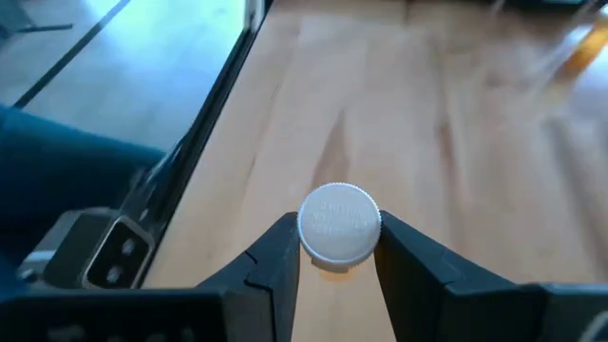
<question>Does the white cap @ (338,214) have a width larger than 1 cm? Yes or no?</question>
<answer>yes</answer>
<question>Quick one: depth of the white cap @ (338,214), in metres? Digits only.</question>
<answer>0.10</answer>
